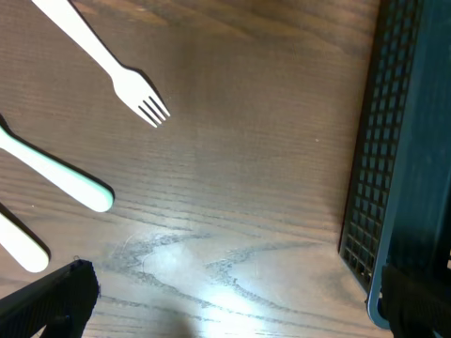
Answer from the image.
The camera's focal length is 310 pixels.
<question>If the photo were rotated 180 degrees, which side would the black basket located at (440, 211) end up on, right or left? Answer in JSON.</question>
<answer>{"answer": "left"}</answer>
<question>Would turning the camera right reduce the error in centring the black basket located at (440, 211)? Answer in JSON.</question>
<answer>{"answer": "yes"}</answer>
